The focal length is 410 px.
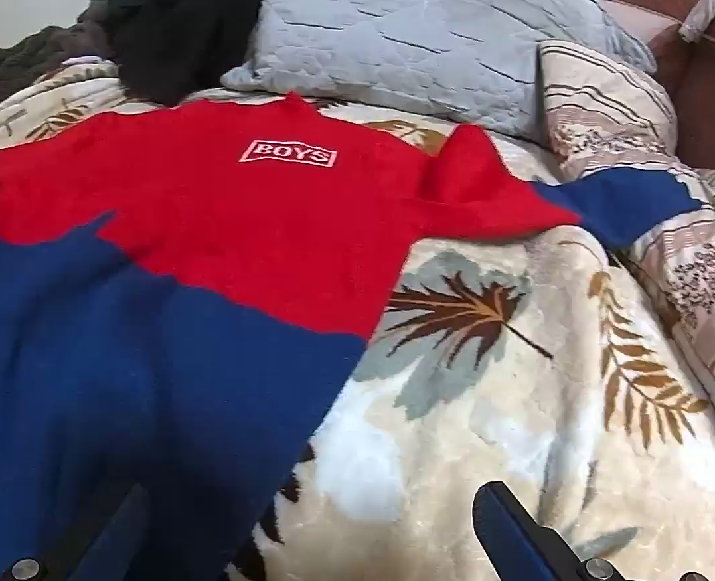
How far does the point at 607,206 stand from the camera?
35.7 centimetres

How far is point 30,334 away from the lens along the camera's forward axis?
0.164 metres

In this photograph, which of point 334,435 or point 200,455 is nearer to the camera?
point 200,455

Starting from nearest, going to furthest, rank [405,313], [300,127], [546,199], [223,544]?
[223,544]
[405,313]
[546,199]
[300,127]

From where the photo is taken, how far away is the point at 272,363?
190 millimetres

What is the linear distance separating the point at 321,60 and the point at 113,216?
15.31 inches

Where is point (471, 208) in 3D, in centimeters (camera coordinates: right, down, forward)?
(8.8, -6.5, 30.3)

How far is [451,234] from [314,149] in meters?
0.174

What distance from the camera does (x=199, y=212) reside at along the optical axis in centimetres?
27.0

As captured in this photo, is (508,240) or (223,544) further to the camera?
(508,240)

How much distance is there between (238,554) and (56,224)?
27.7 centimetres

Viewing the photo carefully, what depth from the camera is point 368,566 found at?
0.141 meters

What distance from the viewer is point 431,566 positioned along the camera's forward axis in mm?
143

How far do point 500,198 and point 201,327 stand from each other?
258 millimetres

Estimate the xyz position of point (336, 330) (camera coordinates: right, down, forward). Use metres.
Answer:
(-0.011, 0.021, 0.214)

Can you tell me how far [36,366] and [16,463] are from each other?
0.054m

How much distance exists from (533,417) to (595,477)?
5.0 cm

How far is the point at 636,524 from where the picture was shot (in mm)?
158

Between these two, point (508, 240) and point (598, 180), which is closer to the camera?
point (508, 240)

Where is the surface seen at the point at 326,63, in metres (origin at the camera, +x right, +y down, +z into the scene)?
(-0.032, -0.313, 0.495)

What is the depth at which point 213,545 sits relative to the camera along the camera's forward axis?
12.5 cm

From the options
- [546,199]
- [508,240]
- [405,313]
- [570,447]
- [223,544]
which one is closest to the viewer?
[223,544]

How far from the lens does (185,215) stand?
25.4 cm
